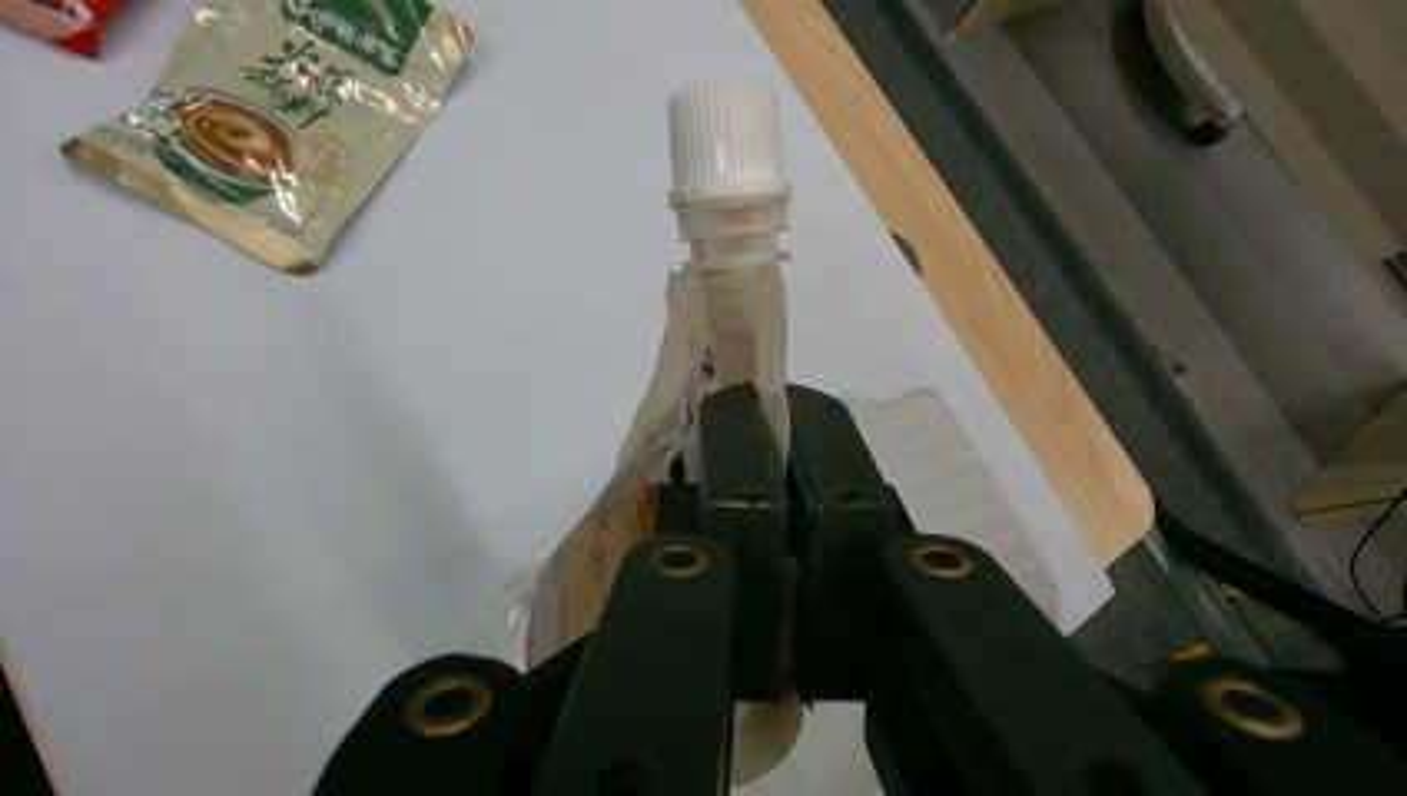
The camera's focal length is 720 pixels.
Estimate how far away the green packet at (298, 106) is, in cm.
36.0
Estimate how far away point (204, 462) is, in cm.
32.3
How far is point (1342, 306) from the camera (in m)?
1.57
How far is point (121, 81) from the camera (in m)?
0.37
